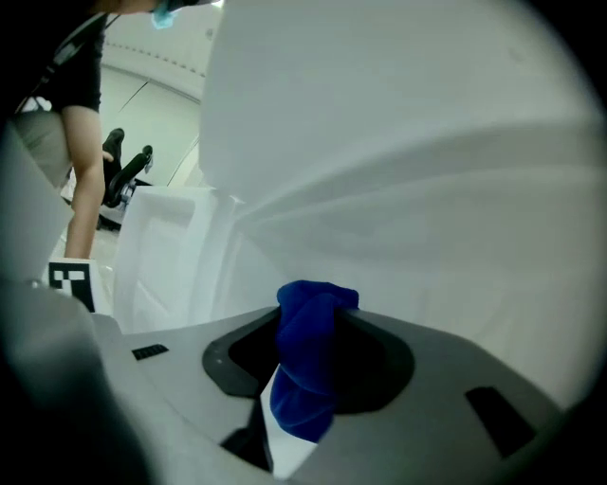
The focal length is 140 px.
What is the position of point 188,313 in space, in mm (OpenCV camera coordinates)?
(-105, 65, 99)

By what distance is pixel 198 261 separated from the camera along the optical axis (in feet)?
0.356

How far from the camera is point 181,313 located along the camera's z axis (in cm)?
9.9

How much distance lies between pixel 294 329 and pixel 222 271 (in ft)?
0.246

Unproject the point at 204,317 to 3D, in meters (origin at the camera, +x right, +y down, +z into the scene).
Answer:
(-0.089, 0.068, 0.102)

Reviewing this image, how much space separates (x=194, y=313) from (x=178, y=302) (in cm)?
2.0

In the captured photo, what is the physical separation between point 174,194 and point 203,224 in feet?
0.268

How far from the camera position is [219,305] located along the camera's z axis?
0.352 ft

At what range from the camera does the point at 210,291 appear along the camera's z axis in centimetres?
10.7

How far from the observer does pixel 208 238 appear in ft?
0.371

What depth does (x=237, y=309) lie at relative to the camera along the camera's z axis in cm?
11.4

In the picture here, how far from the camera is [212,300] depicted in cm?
10.6

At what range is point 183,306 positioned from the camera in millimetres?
100

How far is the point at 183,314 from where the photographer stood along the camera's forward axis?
98mm

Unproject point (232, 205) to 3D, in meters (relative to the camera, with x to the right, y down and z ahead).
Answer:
(-0.068, -0.034, 0.125)

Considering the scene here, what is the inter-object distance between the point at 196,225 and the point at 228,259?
0.048m
